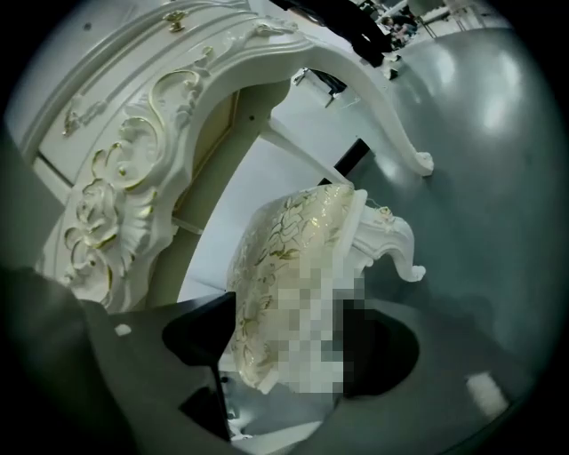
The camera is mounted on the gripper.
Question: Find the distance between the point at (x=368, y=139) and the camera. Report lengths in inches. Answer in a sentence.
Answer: The point at (x=368, y=139) sits 28 in from the camera.

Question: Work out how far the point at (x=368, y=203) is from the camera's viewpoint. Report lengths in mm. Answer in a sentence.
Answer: The point at (x=368, y=203) is at a depth of 570 mm.

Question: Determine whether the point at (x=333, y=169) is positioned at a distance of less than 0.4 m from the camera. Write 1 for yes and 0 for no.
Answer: 0

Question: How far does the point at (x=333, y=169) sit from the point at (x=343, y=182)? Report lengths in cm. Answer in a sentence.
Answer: In the real scene, the point at (x=343, y=182) and the point at (x=333, y=169) are separated by 8 cm, point to point.

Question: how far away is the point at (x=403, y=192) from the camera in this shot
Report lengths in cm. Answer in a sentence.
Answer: The depth of the point at (x=403, y=192) is 43 cm.

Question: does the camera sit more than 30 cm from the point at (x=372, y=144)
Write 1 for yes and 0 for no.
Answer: 1

